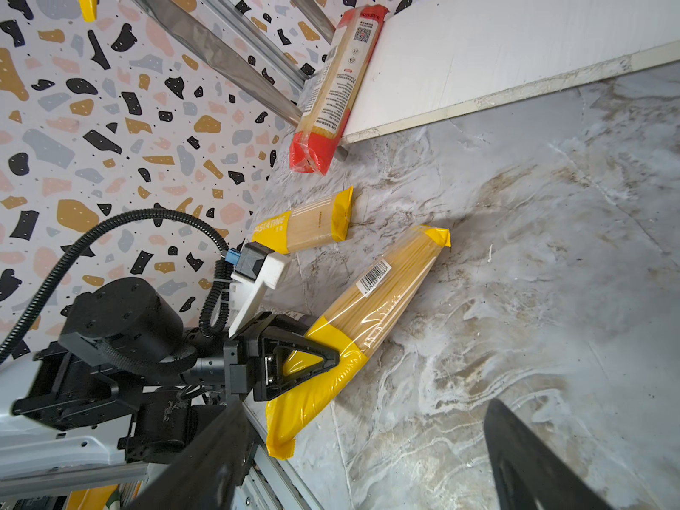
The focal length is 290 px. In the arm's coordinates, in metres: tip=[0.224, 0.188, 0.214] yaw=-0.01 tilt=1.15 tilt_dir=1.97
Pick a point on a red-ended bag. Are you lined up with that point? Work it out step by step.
Red-ended bag: at (332, 89)
Where the gripper would land if it went straight down: (530, 421)
Error right in the image ≈ -0.134 m
Error up in the image ≈ 0.409 m
Image right, in the arm's axes = (cos(yaw), sin(yaw)) = (cos(-0.01), sin(-0.01)) = (1.000, -0.010)
Image up, in the arm's axes = (-sin(yaw), cos(yaw)) = (0.010, 1.000)
Move = error right · image right + error up · image up = -0.134 · (1.000, -0.010) + 0.409 · (0.010, 1.000) = (-0.130, 0.410) m
Goal = tip + move = (0.224, 0.188) + (-0.130, 0.410) = (0.094, 0.598) m
Length of the move = √((-0.130)² + 0.410²) = 0.430 m
Lined up (within 0.02 m)? 0.430 ≥ 0.02, so no
